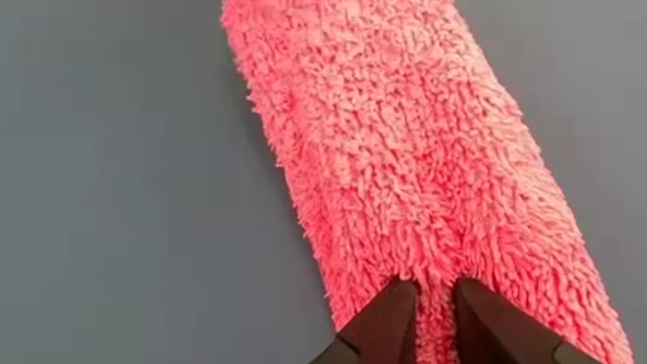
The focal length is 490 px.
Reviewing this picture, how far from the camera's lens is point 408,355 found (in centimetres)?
7.5

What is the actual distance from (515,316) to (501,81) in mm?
86

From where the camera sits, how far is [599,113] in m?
0.14

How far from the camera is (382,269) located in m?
0.10

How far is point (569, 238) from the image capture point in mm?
97

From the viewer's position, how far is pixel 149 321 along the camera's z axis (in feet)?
0.35

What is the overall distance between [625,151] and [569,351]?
0.09m

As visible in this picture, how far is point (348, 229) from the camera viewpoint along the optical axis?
10.8 centimetres

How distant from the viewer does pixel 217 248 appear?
4.60 inches

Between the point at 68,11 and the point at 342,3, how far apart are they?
0.277ft

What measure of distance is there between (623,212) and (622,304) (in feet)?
0.09

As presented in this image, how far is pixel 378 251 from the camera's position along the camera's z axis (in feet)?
0.34

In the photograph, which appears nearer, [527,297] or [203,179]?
[527,297]

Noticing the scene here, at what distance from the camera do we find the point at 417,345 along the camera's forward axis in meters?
0.09

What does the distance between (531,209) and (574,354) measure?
4.1 cm

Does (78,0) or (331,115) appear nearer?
(331,115)

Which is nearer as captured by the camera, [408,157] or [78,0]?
[408,157]

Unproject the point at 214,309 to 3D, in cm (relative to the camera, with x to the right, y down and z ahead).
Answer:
(-2.4, 2.8, 10.9)

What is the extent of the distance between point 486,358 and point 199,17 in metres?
0.13

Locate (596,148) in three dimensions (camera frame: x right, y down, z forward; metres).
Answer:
(0.077, -0.010, 0.130)

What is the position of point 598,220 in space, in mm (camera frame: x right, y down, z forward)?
(71, 10, 118)
